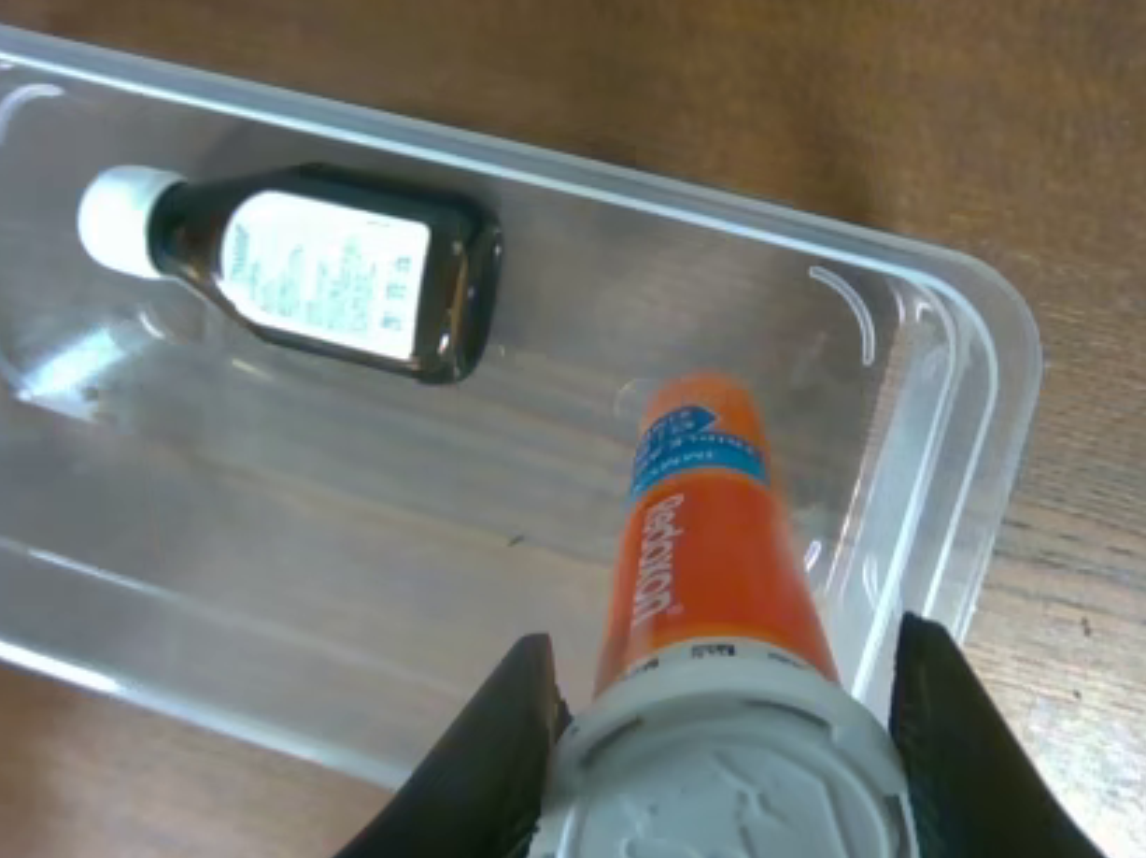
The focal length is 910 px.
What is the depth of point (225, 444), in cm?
29.6
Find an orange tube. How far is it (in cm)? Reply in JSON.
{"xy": [710, 584], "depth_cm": 9.5}
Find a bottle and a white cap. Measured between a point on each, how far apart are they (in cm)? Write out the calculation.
Bottle: pixel (340, 256), depth ≈ 23.9 cm
White cap: pixel (124, 192), depth ≈ 25.0 cm
Difference in the image plane ≈ 6.7 cm
Depth difference = 25.0 − 23.9 = 1.1 cm
Straight-line distance = √(difference in the image plane² + depth difference²) = √(6.7² + 1.1²) = 6.8 cm
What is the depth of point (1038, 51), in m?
0.23
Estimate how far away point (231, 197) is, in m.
0.24
